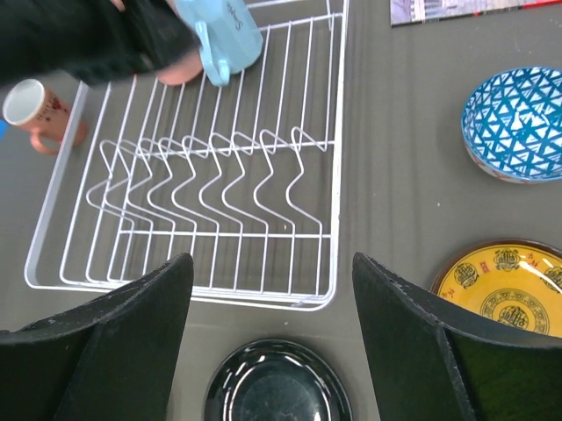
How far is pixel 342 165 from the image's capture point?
1.331 feet

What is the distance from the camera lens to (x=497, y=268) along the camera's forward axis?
0.326m

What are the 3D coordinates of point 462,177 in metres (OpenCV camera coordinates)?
(0.194, -0.038, 0.366)

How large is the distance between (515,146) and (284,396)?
0.349 meters

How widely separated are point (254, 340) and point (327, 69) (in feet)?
1.136

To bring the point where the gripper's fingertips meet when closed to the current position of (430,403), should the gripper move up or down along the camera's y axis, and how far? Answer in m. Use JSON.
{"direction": "down", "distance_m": 0.021}

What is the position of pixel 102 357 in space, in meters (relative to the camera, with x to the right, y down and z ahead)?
(-0.038, 0.030, 0.072)

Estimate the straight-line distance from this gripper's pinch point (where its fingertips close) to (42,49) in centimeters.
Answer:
19.8

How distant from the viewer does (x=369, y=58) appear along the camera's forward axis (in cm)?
44.1

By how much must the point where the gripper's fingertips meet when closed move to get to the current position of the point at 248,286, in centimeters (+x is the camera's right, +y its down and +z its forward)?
(-3.2, 6.2, 23.9)

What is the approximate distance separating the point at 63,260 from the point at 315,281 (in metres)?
0.337

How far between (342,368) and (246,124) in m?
0.315

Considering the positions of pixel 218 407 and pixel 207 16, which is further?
pixel 207 16

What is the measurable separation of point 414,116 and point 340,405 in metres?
0.321

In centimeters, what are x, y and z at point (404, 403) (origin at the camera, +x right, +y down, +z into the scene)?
(3.2, 5.0, 8.9)

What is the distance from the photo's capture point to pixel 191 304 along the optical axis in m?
0.401

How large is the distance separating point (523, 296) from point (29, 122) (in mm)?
612

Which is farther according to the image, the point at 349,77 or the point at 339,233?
the point at 349,77

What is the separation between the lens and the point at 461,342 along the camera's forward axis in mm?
62

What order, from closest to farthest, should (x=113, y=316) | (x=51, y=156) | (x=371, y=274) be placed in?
(x=113, y=316) < (x=371, y=274) < (x=51, y=156)

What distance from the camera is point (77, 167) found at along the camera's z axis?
0.516 m

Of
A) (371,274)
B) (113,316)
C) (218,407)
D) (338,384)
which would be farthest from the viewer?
(218,407)

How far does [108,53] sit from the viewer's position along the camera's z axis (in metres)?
0.253

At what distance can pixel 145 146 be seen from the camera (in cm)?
48.8

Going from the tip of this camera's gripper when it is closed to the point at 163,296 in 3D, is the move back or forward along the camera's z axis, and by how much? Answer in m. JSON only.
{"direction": "back", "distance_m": 0.039}

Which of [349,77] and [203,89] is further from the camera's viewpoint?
[203,89]

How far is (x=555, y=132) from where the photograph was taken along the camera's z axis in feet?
1.108
